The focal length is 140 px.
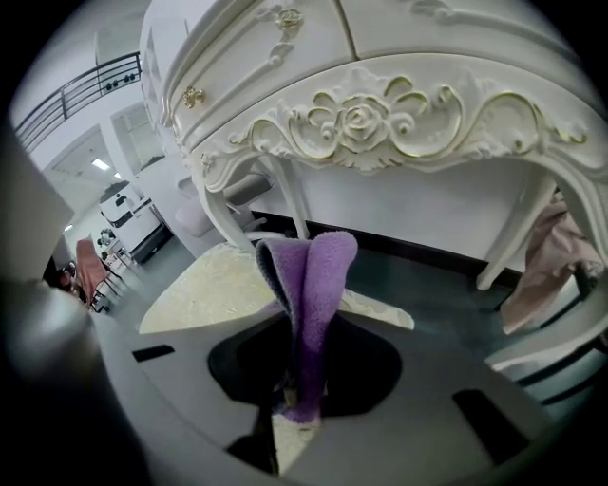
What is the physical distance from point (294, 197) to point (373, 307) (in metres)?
0.635

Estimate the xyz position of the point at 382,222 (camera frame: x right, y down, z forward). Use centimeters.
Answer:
(32.7, -6.9, 58.8)

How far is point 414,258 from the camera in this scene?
570mm

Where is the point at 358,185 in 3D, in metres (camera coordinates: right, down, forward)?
(0.205, -0.213, 0.542)

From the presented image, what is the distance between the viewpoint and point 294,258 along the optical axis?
0.296ft

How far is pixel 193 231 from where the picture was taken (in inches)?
18.44

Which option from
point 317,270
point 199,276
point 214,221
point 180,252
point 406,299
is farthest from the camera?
point 180,252

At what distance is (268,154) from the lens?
0.149m

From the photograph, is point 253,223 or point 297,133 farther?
point 253,223

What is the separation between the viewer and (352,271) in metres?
0.633

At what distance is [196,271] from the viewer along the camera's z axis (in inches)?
7.81

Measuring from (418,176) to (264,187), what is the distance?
661 mm

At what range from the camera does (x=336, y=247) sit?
88mm

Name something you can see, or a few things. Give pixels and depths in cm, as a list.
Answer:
- white carved dressing table (380, 124): 7.5 cm
- seat (204, 285): 17.2 cm
- cloth (310, 281): 8.3 cm

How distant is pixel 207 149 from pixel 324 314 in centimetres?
28.0

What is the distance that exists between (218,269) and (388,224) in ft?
2.054

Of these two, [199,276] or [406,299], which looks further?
[406,299]

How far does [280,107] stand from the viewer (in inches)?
4.13
